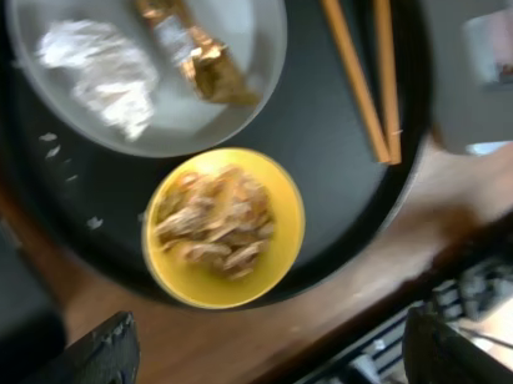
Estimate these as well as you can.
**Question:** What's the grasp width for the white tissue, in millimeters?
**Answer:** The width across the white tissue works out to 53 millimetres.

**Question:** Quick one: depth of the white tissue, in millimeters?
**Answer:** By my estimate, the white tissue is 261 millimetres from the camera.

